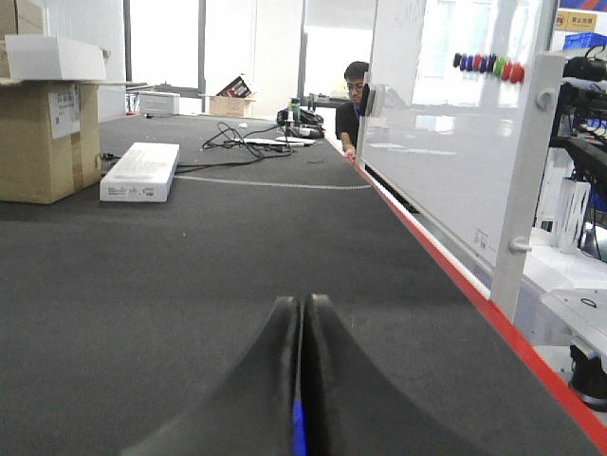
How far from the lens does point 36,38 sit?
33.06 inches

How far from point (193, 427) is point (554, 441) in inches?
17.84

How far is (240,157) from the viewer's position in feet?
5.723

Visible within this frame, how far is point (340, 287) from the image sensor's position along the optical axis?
2.281 ft

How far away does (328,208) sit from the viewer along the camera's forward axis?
1.113 meters

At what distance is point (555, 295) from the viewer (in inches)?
55.71

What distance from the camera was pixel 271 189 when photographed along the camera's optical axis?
1.274m

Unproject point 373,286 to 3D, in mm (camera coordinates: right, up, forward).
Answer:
(104, -111, 707)

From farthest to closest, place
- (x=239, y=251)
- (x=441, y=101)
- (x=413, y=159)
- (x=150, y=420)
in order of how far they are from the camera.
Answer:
(x=413, y=159), (x=441, y=101), (x=239, y=251), (x=150, y=420)

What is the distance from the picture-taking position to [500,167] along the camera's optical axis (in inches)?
28.30

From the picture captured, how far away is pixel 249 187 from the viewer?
128.0 centimetres

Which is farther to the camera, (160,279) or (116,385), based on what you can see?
(160,279)

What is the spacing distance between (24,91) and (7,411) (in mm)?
705

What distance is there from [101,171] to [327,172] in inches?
27.44

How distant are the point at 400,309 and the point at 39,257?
1.778 ft

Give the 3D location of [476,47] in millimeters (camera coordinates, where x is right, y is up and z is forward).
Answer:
(300, 287, 825)

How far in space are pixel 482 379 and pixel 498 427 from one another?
0.240 ft

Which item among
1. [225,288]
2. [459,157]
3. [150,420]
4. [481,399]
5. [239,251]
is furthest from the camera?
[459,157]

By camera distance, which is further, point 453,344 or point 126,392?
point 453,344

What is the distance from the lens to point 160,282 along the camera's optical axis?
667 millimetres

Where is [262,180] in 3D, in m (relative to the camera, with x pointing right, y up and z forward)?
(-0.121, 0.093, 1.373)

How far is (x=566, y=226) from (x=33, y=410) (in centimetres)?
204.8

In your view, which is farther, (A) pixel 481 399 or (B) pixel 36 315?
(B) pixel 36 315
